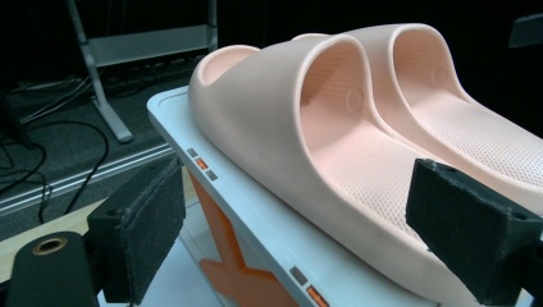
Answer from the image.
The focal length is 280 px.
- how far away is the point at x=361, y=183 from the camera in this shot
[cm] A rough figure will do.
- 15 centimeters
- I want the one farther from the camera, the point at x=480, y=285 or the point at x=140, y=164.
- the point at x=140, y=164
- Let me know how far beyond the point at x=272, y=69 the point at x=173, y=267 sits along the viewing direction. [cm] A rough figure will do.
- 14 centimeters
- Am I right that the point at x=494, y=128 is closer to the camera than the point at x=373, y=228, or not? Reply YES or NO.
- NO
